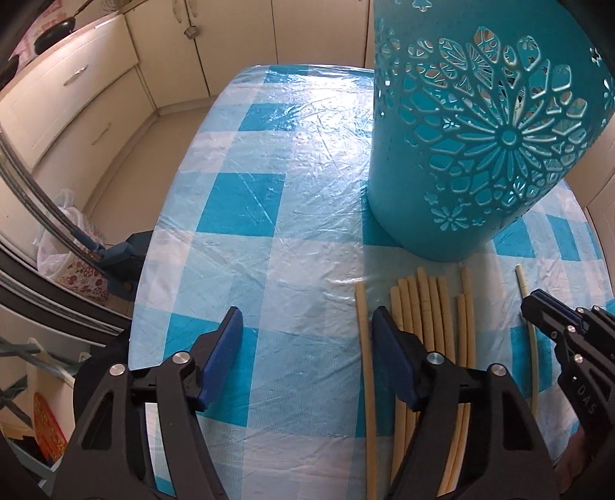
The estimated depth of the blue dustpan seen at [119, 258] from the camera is 14.6 in.
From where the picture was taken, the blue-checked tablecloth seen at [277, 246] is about 5.6 in away.
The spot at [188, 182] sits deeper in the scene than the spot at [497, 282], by 1.8 in.
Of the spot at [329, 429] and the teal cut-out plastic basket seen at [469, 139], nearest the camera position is the teal cut-out plastic basket seen at [469, 139].
